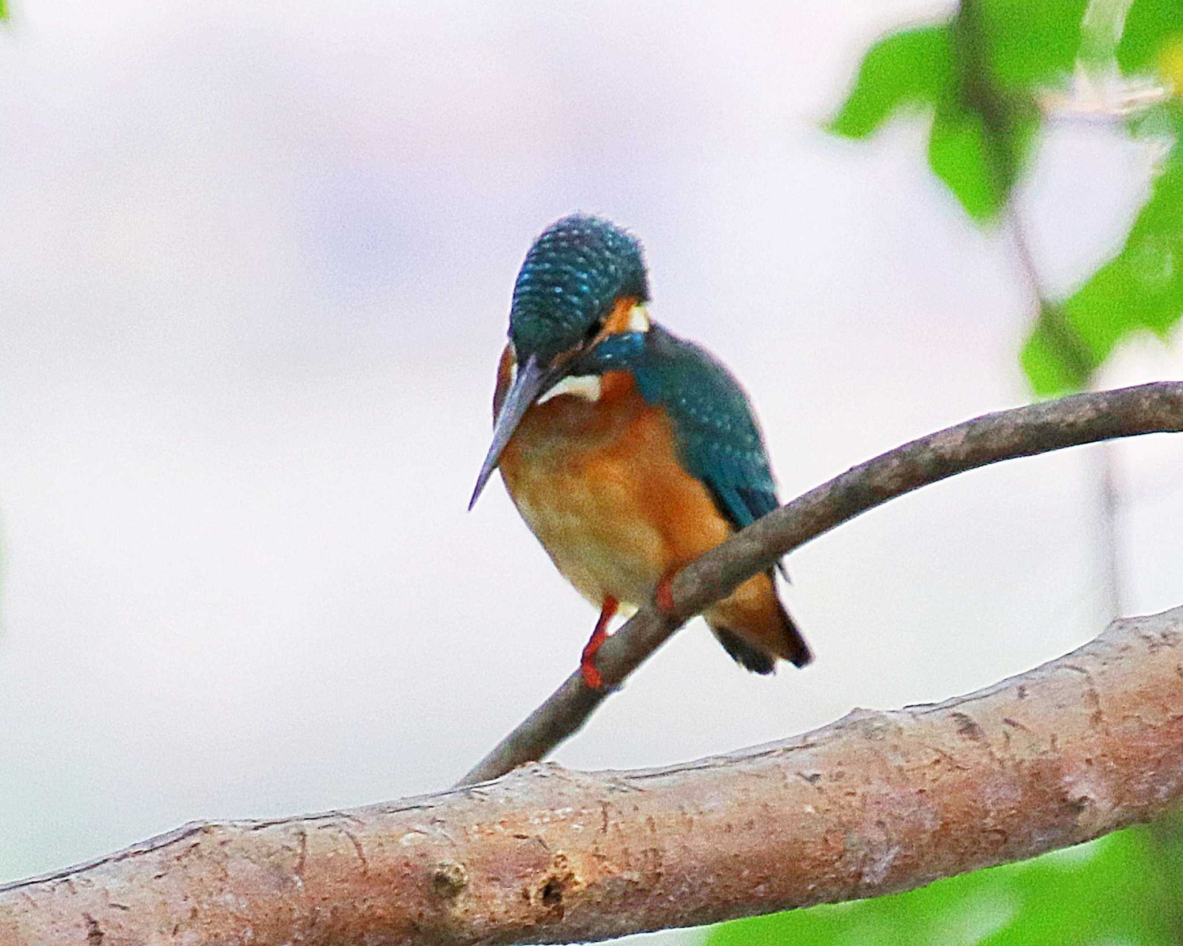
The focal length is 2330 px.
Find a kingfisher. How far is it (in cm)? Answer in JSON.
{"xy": [628, 443], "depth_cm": 57.9}
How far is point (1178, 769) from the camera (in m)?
0.42
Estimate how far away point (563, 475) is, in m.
0.58
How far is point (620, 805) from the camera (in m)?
0.40
